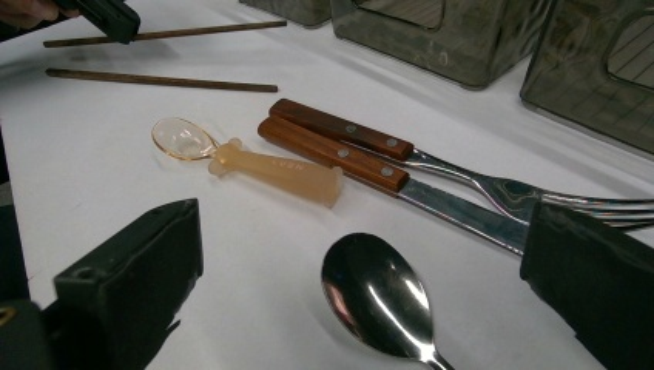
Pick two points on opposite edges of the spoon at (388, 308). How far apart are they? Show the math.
True size ~ 3.2 cm
Endpoints: (350, 332), (421, 288)
Apparent size = sqrt((421 - 350)**2 + (332 - 288)**2) = 84 px
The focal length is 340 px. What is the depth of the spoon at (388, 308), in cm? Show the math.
Distance from the camera = focal length * true size / apparent size = 340 * 3.2 / 84 = 13.0 cm
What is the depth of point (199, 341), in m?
0.134
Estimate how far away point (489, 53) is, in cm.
19.8
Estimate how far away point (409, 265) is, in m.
0.133
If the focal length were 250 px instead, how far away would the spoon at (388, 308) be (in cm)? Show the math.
Distance from the camera = focal length * true size / apparent size = 250 * 3.2 / 84 = 9.5 cm
